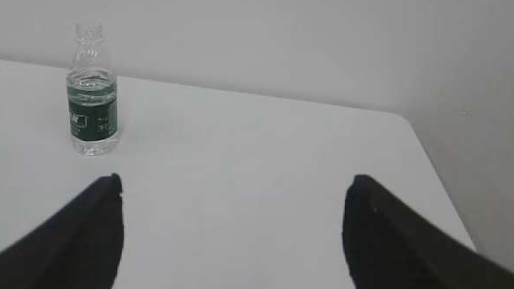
Query: How distant is the bottle @ x=92, y=95 from the gripper fingertips?
Result: 441 millimeters
